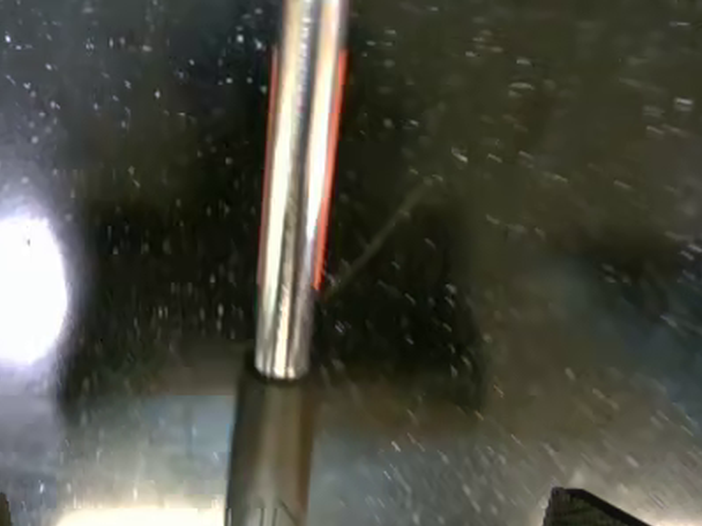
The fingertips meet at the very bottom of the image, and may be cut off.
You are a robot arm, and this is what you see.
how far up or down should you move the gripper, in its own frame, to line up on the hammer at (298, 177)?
Up: 0.048 meters

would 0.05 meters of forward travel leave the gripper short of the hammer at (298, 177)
No

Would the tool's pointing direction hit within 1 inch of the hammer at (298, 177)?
No

